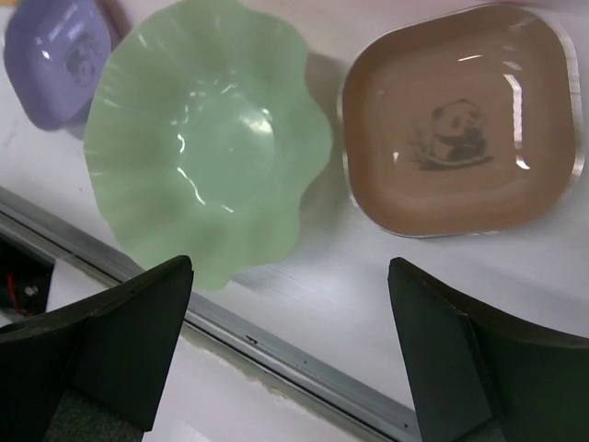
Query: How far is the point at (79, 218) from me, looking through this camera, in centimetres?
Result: Around 41.7 centimetres
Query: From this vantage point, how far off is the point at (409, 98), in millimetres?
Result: Around 272 millimetres
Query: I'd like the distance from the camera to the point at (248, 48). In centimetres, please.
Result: Around 28.2 centimetres
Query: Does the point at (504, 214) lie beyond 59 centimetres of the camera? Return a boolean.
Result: False
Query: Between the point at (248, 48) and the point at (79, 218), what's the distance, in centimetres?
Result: Around 28.9 centimetres
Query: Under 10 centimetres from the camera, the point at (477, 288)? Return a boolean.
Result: False
